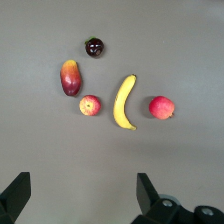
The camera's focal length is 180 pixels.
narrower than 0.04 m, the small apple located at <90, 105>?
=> no
